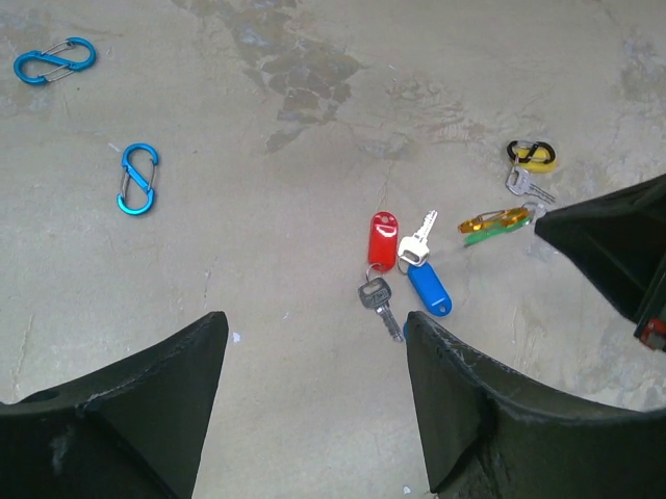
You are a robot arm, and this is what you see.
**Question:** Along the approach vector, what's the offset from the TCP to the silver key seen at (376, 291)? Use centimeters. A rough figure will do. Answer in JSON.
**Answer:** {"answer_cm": 11}

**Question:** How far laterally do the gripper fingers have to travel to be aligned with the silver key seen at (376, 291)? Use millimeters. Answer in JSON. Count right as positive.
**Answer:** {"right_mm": 38}

